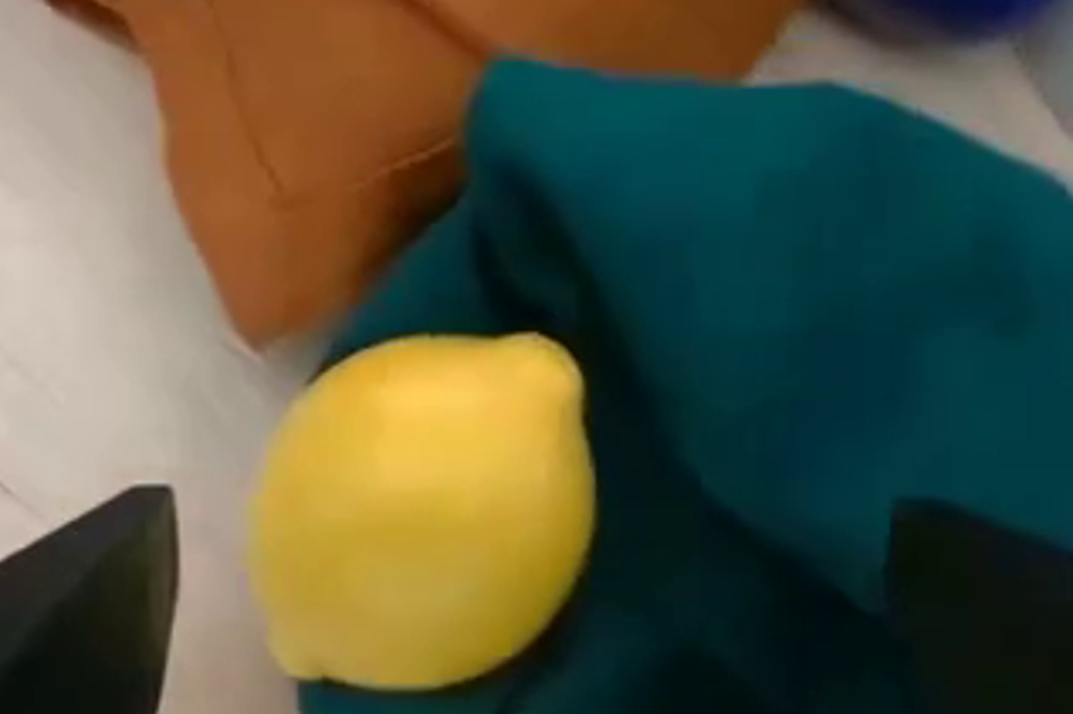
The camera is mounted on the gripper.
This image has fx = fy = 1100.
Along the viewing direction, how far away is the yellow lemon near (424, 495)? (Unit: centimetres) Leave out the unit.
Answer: 13.1
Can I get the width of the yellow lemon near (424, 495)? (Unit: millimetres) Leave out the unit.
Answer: 44
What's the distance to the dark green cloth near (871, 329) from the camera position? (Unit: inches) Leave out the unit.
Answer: 5.1
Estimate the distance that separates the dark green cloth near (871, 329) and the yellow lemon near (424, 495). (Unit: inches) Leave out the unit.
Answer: 2.2
